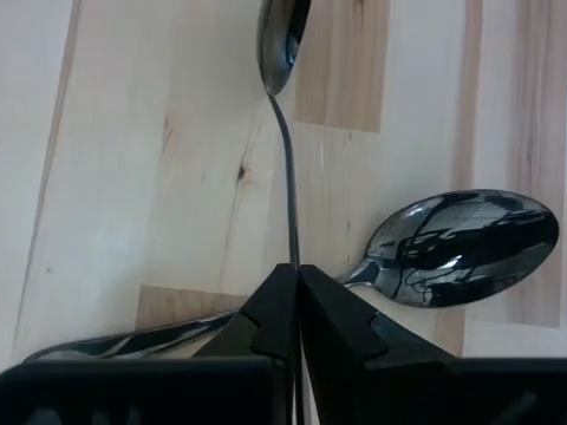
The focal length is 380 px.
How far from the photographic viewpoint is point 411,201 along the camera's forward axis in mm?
163

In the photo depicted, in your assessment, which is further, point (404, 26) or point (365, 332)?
point (404, 26)

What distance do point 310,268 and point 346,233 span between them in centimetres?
5.6

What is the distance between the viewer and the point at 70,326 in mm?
139

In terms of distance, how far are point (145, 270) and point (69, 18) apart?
10.7cm

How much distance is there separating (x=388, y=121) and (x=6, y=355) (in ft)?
0.58

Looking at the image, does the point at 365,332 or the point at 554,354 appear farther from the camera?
the point at 554,354

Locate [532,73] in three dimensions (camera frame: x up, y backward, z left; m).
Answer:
(0.062, -0.177, -0.111)

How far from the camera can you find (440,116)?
0.553 feet

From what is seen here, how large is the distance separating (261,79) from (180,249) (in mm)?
77

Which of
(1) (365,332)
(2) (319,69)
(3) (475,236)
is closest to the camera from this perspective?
(1) (365,332)

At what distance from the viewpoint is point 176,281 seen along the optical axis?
14.6 cm

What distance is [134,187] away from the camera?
147 millimetres

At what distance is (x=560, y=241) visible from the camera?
0.17 m

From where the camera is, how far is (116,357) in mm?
138

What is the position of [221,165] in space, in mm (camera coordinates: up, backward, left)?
(19, -153, 25)

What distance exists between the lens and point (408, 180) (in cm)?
16.4

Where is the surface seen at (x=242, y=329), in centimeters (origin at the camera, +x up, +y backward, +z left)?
(-2.1, -6.7, 0.7)

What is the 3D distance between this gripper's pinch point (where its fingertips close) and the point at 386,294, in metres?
0.06

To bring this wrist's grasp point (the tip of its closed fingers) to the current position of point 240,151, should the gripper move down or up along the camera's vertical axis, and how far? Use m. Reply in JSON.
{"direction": "up", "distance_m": 0.045}

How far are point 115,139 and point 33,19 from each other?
0.06 meters

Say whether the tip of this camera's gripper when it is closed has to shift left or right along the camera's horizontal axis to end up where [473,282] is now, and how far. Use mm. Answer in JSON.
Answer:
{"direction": "right", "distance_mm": 66}

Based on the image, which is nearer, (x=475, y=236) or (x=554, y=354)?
(x=475, y=236)

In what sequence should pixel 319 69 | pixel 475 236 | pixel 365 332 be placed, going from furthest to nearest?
pixel 319 69 → pixel 475 236 → pixel 365 332

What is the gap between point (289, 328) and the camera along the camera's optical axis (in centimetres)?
6.9

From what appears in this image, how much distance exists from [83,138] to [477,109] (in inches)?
6.54

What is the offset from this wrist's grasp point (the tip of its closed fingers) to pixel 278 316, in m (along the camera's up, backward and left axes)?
(0.000, 0.037, 0.005)
